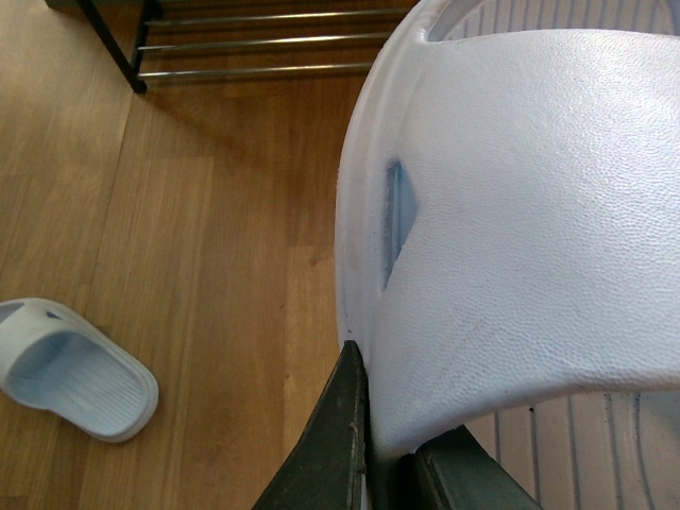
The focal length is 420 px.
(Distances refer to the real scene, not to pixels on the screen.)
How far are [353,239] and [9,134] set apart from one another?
2.508 ft

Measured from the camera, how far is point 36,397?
48.2cm

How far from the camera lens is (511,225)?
62mm

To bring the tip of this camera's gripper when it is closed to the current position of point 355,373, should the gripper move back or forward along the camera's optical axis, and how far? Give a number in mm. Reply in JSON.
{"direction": "back", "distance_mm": 21}

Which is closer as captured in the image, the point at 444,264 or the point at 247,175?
the point at 444,264

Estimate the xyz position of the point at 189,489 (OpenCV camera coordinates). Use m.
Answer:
(-0.164, 0.249, 0.456)

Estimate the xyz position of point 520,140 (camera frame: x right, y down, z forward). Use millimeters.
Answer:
(28, -19, 67)

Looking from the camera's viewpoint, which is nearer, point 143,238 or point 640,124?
point 640,124

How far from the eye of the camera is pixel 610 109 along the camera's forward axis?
6.5 centimetres

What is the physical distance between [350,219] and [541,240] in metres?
0.048

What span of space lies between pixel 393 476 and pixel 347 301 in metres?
0.038

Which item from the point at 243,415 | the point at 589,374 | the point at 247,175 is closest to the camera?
the point at 589,374

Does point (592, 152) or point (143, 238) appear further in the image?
point (143, 238)

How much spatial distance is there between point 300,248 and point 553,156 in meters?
0.498

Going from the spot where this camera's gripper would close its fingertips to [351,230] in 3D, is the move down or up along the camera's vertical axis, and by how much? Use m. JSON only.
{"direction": "up", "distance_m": 0.030}

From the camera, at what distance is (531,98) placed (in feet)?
0.228

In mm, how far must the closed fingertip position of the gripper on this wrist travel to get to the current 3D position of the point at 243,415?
426

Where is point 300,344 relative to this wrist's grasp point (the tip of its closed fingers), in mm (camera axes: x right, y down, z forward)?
(-56, 79, 406)

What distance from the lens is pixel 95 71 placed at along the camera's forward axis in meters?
0.677

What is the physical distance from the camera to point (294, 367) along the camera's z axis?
19.54 inches

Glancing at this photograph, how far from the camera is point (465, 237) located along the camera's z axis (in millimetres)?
65

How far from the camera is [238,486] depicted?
1.488ft

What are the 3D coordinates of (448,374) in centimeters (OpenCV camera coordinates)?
(1.6, 1.6, 6.0)

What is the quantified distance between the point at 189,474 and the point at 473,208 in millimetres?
499

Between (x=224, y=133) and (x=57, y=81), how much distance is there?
30.4cm

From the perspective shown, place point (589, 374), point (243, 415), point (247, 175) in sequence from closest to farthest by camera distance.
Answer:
point (589, 374)
point (243, 415)
point (247, 175)

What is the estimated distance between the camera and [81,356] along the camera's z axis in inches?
19.64
